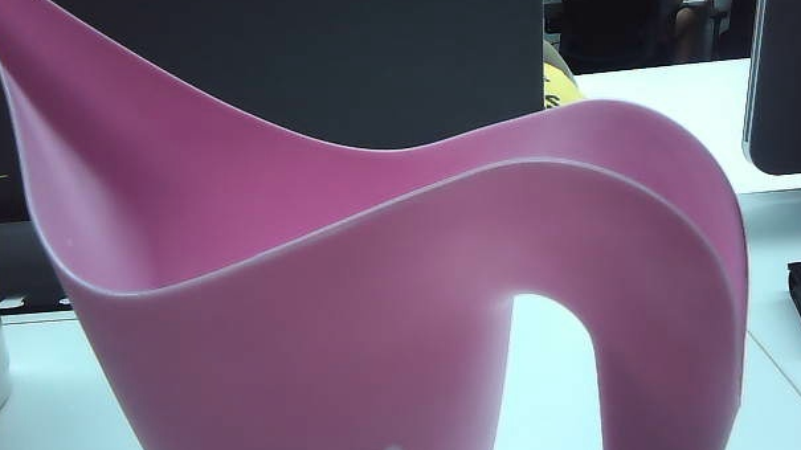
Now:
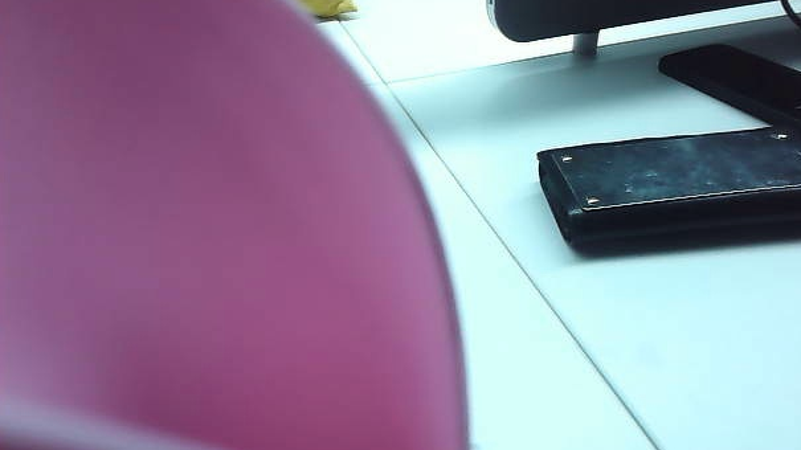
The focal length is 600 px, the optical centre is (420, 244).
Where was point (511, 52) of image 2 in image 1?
[765, 183]
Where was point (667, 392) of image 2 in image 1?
out of view
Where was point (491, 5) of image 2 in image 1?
[747, 143]
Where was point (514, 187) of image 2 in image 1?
[762, 292]
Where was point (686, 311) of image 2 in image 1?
out of view
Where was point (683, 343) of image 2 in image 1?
out of view
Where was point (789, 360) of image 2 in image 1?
out of view
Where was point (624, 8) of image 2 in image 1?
out of view
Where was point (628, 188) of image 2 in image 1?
out of view
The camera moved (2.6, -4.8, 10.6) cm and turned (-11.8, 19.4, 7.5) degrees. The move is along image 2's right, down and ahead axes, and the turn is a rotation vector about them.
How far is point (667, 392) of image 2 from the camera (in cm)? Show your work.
In image 1: out of view, so can't triangulate
Estimated depth ≈ 26.3 cm
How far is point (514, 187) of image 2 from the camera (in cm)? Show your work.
In image 1: (762, 292)
Lens distortion: small
Corrected for the turn = (762, 292) rotated by (11.8, -19.4, -7.5) degrees = (526, 141)
Parallax in y = 141 − 187 = -46 px
Pixels from centre = 141 − 244 = -103 px
Depth = (focal length × move down − pixels from centre × move ahead) / parallax = (600 × (-4.8) − (-103) × 10.6) / (-46) = (-2880 − (-1091.8)) / (-46) = -1788.2 / (-46) = 38.9 cm
